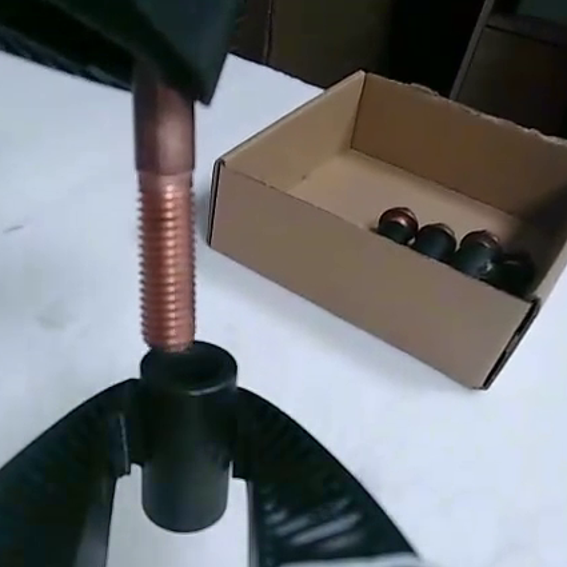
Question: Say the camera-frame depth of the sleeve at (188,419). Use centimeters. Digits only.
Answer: 12.3

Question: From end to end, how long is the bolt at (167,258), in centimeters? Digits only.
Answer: 4.8

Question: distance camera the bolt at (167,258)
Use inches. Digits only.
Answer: 4.2

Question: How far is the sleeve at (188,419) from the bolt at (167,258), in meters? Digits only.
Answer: 0.035

